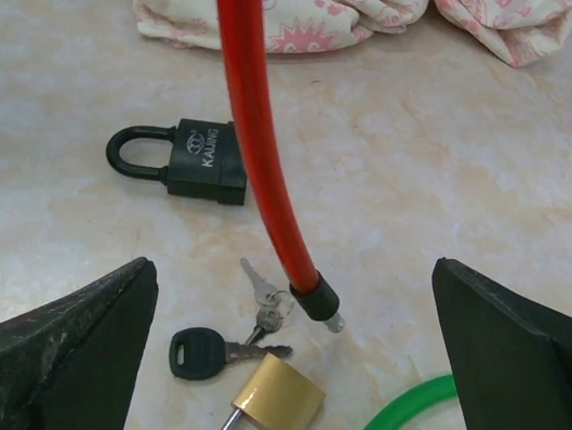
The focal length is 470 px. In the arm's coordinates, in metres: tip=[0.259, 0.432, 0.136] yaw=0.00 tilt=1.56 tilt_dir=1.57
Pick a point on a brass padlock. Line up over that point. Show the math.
Brass padlock: at (276, 404)
Going straight down, the gripper lands at: (248, 382)
Gap right in the picture ≈ 0.015 m
Gap up in the picture ≈ -0.009 m
Picture right, in the arm's axes = (cos(yaw), sin(yaw)) = (cos(0.00), sin(0.00)) = (1.000, 0.000)
Picture up, in the arm's axes = (-sin(yaw), cos(yaw)) = (0.000, 1.000)
Move = gap right * picture right + gap up * picture up = 0.015 * (1.000, 0.000) + (-0.009) * (0.000, 1.000) = (0.015, -0.009) m
Goal = tip + move = (0.259, 0.432) + (0.015, -0.009) = (0.274, 0.423) m
Length of the move = sqrt(0.015^2 + (-0.009)^2) = 0.017 m
Lined up before moving (within 0.02 m)? 0.017 < 0.02, so yes
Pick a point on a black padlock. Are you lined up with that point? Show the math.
Black padlock: at (184, 159)
Going straight down, the gripper lands at: (248, 382)
Gap right in the picture ≈ -0.052 m
Gap up in the picture ≈ 0.123 m
Picture right, in the arm's axes = (cos(yaw), sin(yaw)) = (cos(0.00), sin(0.00)) = (1.000, 0.000)
Picture up, in the arm's axes = (-sin(yaw), cos(yaw)) = (0.000, 1.000)
Move = gap right * picture right + gap up * picture up = -0.052 * (1.000, 0.000) + 0.123 * (0.000, 1.000) = (-0.052, 0.123) m
Goal = tip + move = (0.259, 0.432) + (-0.052, 0.123) = (0.207, 0.555) m
Length of the move = sqrt((-0.052)^2 + 0.123^2) = 0.134 m
Lined up (within 0.02 m)? 0.134 >= 0.02, so no
